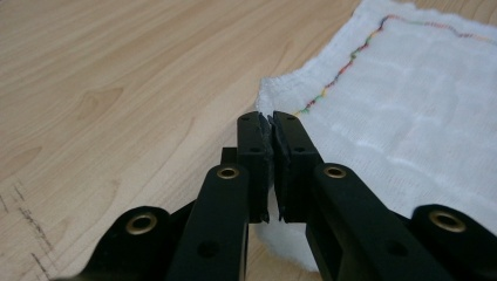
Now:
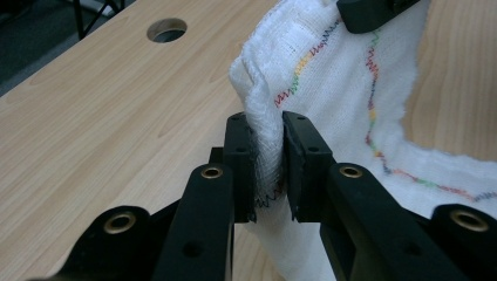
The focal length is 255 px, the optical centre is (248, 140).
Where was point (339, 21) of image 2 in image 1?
out of view
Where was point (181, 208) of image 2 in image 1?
on the gripper
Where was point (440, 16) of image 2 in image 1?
out of view
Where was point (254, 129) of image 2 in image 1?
moved
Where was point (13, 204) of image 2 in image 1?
[146, 16]
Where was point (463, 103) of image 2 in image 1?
out of view
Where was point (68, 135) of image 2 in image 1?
out of view
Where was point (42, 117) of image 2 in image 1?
out of view
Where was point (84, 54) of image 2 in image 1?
out of view
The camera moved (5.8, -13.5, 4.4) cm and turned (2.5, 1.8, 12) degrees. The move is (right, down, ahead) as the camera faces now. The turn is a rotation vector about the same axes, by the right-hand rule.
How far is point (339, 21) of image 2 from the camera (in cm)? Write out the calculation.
Same point in image 1: out of view, so can't triangulate
Depth by eye ≈ 11.2 cm
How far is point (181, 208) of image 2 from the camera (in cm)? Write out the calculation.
Same point in image 1: it moves with the camera, so can't triangulate
Depth by eye ≈ 6.1 cm
